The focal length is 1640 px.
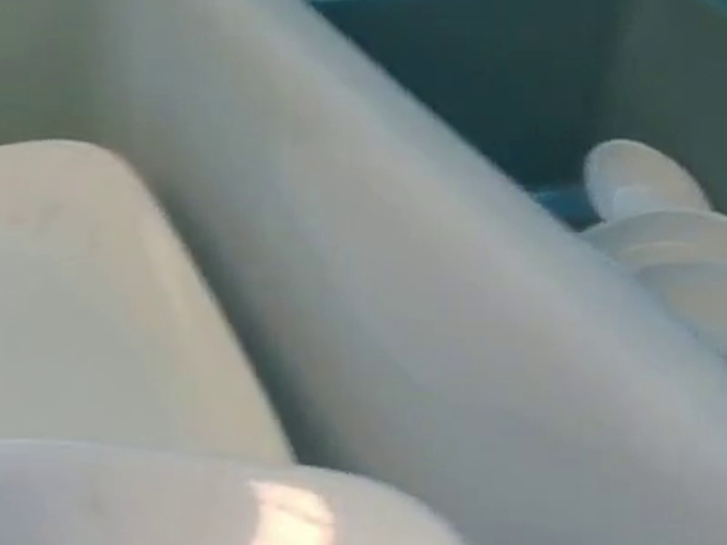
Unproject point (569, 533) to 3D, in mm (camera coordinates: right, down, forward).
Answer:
(45, 58, 372)

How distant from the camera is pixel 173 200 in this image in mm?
567

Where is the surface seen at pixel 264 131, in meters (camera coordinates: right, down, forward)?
(-0.030, -0.042, 0.498)

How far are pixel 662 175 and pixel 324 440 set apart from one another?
26.1 cm

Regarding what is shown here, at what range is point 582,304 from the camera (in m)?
0.368

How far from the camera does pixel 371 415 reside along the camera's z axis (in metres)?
0.453

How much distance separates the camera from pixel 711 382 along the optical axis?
34.4cm

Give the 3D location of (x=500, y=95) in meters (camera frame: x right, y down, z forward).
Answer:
(0.054, -0.071, 0.699)

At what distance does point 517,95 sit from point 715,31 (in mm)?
78

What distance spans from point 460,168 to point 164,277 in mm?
125

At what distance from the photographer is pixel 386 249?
43.4 centimetres

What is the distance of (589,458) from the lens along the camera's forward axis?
365 millimetres

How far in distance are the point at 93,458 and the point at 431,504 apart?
0.125 m

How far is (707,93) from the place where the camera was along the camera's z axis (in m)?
0.701

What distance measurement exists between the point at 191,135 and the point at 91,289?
0.230ft

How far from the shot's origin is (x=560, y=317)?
370 mm

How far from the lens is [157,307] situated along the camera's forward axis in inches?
19.67
